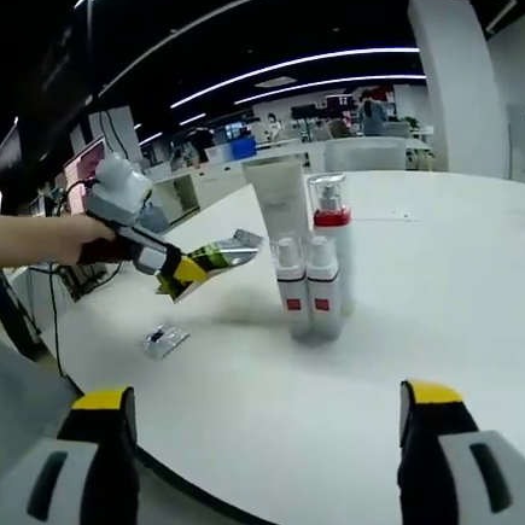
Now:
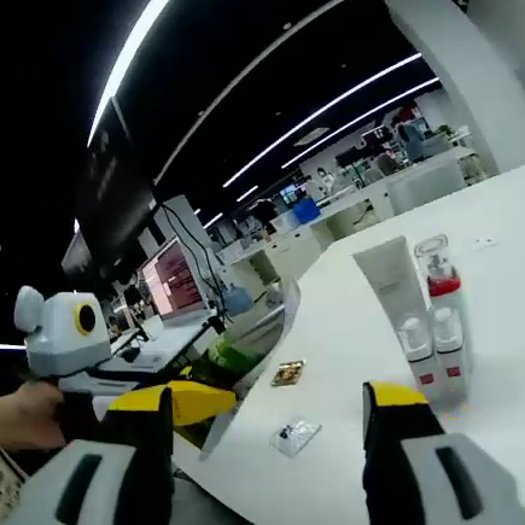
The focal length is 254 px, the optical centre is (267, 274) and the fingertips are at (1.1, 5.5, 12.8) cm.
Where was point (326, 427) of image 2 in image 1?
[194, 337]
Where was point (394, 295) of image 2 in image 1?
[278, 214]
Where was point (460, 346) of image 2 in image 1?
[332, 278]
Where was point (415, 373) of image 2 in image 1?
[282, 294]
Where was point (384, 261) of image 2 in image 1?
[276, 179]
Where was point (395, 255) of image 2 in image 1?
[287, 175]
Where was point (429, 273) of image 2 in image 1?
[319, 203]
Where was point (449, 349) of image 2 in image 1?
[320, 278]
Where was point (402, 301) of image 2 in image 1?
[284, 220]
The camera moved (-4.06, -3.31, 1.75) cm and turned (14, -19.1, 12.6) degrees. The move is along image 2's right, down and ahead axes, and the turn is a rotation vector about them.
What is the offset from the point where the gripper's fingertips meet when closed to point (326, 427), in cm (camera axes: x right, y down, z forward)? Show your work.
In image 1: (194, 337)
Lens distortion: too large to triangulate
Depth ≈ 29.0 cm
Right of the camera ≈ 8.0 cm
Down from the camera ≈ 20.7 cm
Offset = (right, down, depth) − fingertips = (8.0, 20.7, 29.0) − (1.1, 5.5, 12.8) = (6.9, 15.2, 16.2) cm
Between the fingers? no
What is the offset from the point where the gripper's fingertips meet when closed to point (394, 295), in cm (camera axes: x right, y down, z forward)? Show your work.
In image 1: (278, 214)
Lens distortion: too large to triangulate
Depth ≈ 24.3 cm
Right of the camera ≈ 13.4 cm
Down from the camera ≈ 2.2 cm
Offset = (right, down, depth) − fingertips = (13.4, 2.2, 24.3) − (1.1, 5.5, 12.8) = (12.3, -3.3, 11.5) cm
Between the fingers? no
